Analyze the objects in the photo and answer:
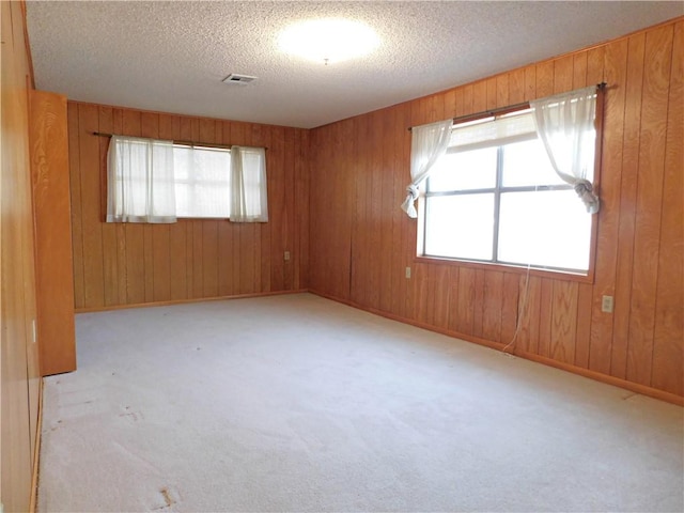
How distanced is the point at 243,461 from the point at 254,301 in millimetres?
3935

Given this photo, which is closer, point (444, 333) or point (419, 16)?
point (419, 16)

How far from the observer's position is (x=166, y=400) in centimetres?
279

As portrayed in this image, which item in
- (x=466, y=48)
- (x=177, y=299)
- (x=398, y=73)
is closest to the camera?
(x=466, y=48)

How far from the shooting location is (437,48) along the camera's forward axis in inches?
127

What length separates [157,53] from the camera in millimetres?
3445

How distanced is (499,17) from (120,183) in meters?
4.36

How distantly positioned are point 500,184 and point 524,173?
9.0 inches

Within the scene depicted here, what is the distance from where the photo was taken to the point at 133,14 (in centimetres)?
278

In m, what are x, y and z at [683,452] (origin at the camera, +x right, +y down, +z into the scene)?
(1.65, 0.95, 2.21)

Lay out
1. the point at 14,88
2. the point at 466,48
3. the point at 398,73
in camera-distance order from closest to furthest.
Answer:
the point at 14,88
the point at 466,48
the point at 398,73

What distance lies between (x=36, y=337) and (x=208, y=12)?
2192 millimetres

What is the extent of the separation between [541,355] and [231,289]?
4045 mm

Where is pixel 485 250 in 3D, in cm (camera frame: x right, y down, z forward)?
(128, -5, 408)

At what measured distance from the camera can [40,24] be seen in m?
2.91

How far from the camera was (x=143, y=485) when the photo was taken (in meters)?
1.92

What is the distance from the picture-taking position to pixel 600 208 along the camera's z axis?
3174 millimetres

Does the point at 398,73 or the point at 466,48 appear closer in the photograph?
the point at 466,48

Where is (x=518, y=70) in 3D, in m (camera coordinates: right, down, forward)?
(1.42, -1.50, 3.66)

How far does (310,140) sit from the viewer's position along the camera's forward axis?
6.59 m

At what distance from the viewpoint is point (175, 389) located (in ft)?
9.70

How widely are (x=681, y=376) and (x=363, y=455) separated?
2074mm
